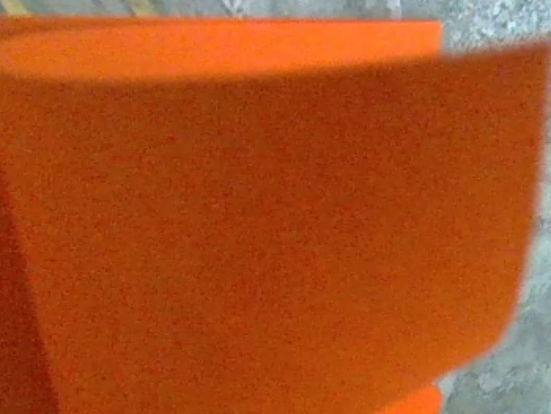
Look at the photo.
Between the surface at (547, 356) and the surface at (400, 408), which is further from where the shot was taken? the surface at (547, 356)
distance from the surface at (441, 25) to the surface at (263, 32)? Round it. Write numbers in words. three centimetres
Which of these two is further from the camera: the surface at (263, 32), the surface at (441, 25)? the surface at (441, 25)
Measure the straight-line distance from the surface at (161, 325) to the surface at (547, 356). Round it. Write numbers in words. twelve centimetres
